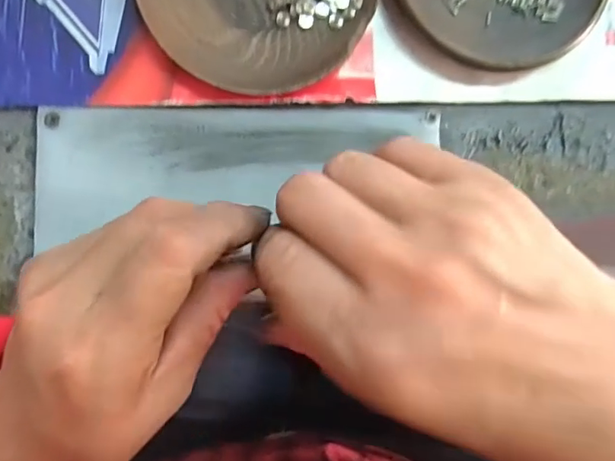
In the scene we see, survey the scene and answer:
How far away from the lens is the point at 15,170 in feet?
0.795

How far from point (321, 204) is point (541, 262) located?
6.2 centimetres

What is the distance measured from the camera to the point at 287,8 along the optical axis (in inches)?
9.74

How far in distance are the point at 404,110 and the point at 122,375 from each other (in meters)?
0.182

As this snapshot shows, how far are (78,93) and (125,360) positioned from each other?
0.147 meters

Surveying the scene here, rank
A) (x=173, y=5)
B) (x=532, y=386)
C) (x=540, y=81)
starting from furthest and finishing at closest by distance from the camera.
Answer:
(x=540, y=81) > (x=173, y=5) > (x=532, y=386)

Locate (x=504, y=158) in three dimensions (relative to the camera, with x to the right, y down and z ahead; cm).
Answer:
(10.3, -3.9, 28.1)

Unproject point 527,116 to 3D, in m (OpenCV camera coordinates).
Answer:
(0.116, -0.062, 0.282)

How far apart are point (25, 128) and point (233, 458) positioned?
229 millimetres

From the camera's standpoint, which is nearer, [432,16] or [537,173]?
[432,16]

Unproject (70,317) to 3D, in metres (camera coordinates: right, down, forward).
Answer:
(-0.070, 0.025, 0.154)

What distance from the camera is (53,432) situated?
0.533 ft

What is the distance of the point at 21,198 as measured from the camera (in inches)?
9.63

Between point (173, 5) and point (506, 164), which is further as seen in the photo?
point (506, 164)

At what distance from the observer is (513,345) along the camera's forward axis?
14.1cm

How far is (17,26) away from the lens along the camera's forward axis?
234 millimetres

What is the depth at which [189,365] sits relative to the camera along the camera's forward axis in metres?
0.192

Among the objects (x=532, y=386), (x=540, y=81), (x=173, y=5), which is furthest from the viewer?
(x=540, y=81)

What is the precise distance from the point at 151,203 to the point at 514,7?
212 mm

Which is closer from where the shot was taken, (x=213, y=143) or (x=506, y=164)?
(x=213, y=143)

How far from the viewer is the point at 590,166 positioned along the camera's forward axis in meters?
0.290

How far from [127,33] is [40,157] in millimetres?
73

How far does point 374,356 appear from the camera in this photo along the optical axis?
13.8 cm
